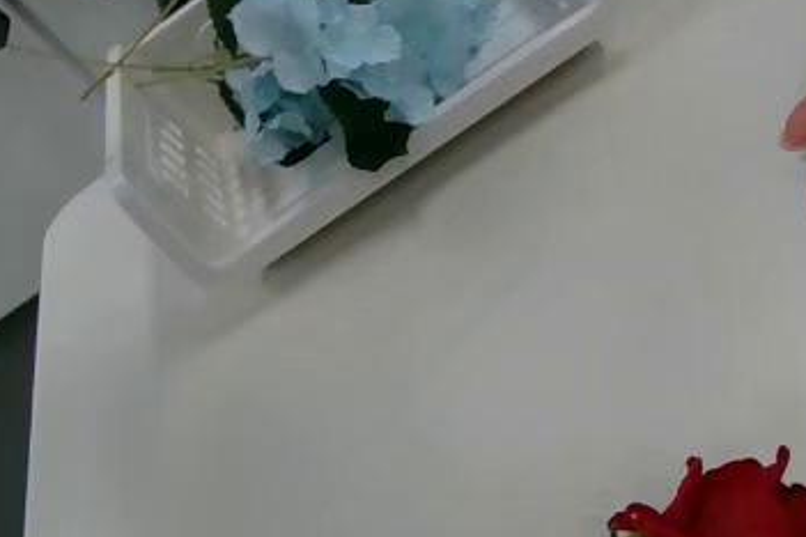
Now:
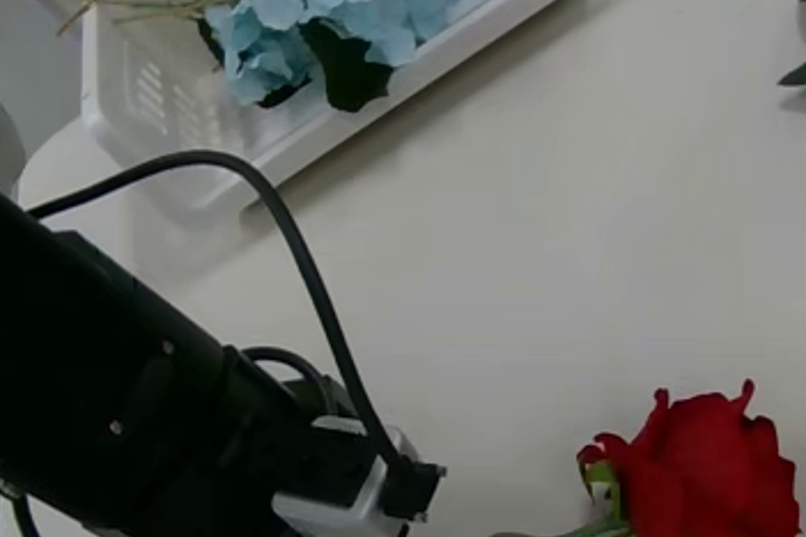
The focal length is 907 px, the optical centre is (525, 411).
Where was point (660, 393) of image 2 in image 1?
[692, 461]
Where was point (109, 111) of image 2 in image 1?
[131, 174]
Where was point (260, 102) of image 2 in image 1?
[280, 160]
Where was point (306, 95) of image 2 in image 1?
[326, 153]
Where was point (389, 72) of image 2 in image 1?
[408, 130]
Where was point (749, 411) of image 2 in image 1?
[785, 479]
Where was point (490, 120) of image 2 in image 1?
[509, 176]
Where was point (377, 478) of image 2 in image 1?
moved
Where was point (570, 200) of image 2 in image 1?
[593, 256]
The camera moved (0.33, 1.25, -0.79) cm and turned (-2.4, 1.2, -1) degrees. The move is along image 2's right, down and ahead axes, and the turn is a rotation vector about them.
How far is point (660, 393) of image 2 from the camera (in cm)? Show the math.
Match in image 1: (692, 461)
Lens distortion: small
Corrected for the turn = (692, 461) rotated by (2.4, -1.2, 1) degrees = (672, 426)
Parallax in y = 426 − 393 = 33 px
Pixels from centre = 426 − 411 = 15 px
Depth = (focal length × move down − pixels from centre × move ahead) / parallax = (907 × 1.25 − 15 × (-0.79)) / 33 = (1133.75 − (-11.85)) / 33 = 1145.6 / 33 = 34.7 cm
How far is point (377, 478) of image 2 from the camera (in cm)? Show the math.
Match in image 1: it moved, so can't triangulate
Depth by eye ≈ 30.5 cm
